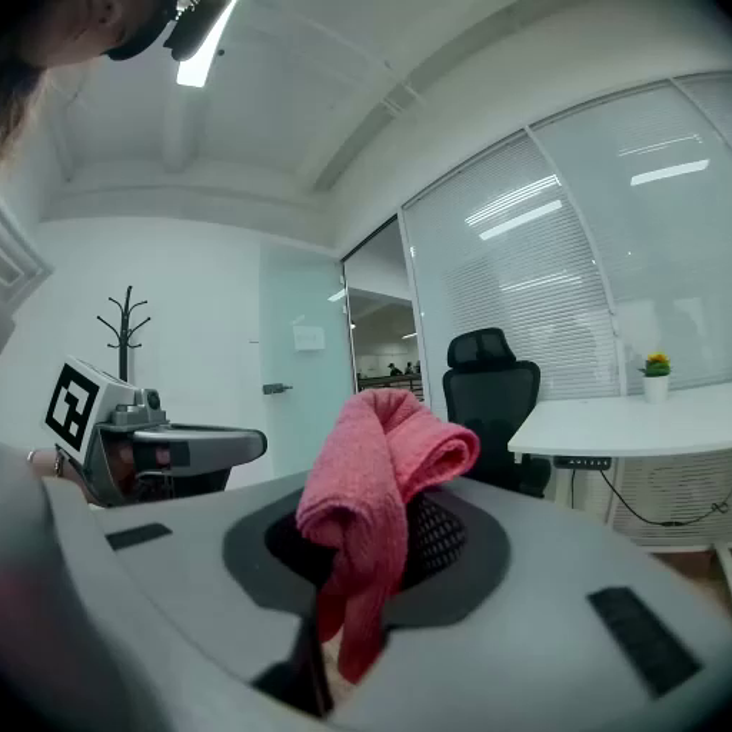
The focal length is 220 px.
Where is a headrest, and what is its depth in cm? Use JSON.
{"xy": [479, 349], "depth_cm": 103.1}
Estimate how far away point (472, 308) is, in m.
1.20
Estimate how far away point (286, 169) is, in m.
1.97
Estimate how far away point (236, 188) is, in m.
1.67
